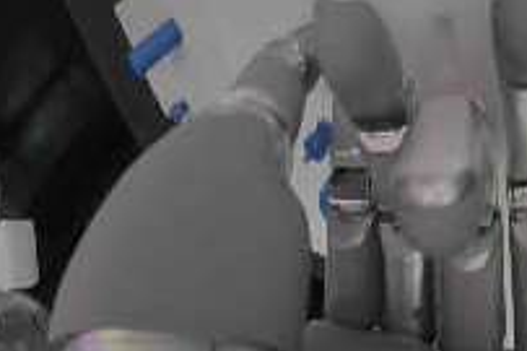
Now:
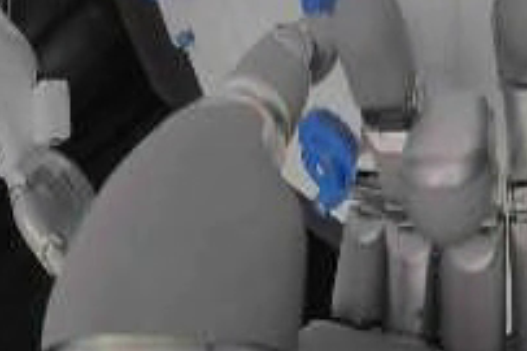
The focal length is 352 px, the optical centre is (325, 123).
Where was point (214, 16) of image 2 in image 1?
[210, 85]
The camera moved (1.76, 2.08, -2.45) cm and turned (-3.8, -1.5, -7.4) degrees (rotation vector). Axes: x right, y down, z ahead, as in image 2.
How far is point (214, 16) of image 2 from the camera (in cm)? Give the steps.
Match in image 1: (210, 85)
Lens distortion: too large to triangulate
Depth by eye ≈ 26.9 cm
